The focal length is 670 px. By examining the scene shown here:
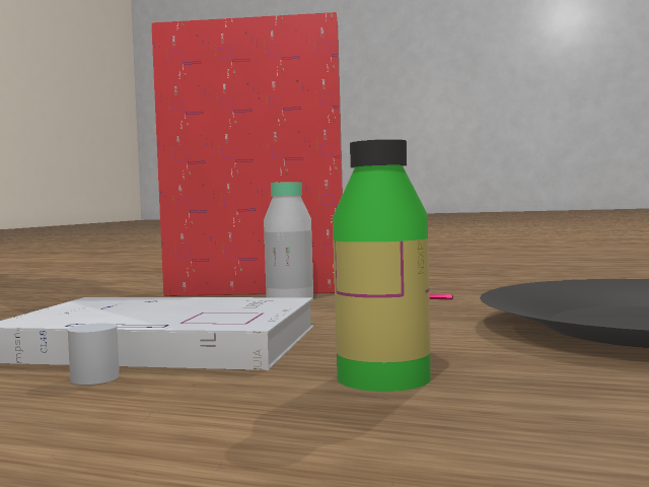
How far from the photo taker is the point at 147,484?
236mm

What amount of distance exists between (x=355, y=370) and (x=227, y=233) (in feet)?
1.27

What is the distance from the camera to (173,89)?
702 mm

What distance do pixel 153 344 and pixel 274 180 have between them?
32.9 centimetres

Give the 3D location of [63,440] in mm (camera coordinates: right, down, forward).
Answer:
(-111, 84, 281)

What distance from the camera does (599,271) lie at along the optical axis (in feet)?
2.75

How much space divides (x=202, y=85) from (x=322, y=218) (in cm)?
18.8

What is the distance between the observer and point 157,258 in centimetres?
123.1

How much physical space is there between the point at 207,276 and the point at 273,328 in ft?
1.06

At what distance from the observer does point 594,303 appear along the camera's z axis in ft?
1.85

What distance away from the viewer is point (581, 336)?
0.45 m

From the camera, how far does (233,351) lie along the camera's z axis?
39.6 centimetres

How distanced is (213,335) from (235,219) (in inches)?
12.68

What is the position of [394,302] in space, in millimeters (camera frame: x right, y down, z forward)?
(35, 30, 342)

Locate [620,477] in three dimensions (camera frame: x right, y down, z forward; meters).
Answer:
(0.101, 0.080, 0.236)

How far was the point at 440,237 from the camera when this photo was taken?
1.59m

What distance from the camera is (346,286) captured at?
1.148 ft
